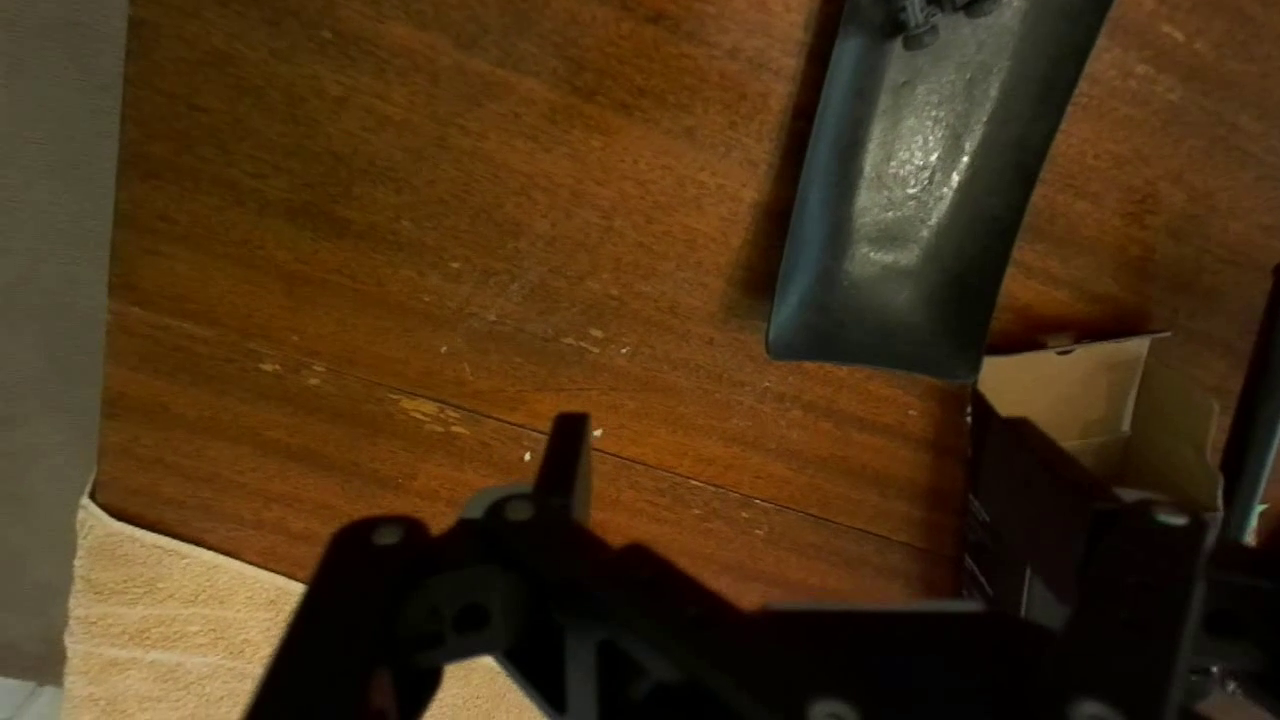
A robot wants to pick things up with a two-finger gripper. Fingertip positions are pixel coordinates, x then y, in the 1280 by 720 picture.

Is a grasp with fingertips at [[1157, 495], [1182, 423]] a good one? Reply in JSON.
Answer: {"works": false, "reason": "finger_hits_object"}

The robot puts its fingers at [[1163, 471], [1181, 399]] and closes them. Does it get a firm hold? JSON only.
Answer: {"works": false, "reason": "too_narrow"}

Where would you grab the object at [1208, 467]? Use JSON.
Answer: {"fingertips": [[1122, 442], [1231, 438]]}

